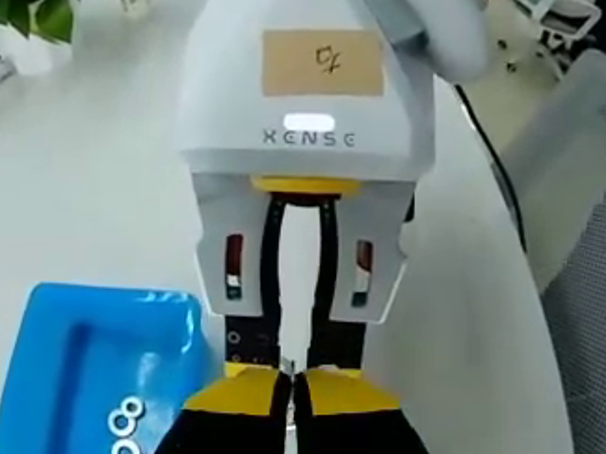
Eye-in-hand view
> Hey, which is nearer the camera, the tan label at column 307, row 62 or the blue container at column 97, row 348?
the tan label
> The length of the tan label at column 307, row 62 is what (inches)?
1 in
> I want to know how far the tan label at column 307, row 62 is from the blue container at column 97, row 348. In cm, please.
25 cm
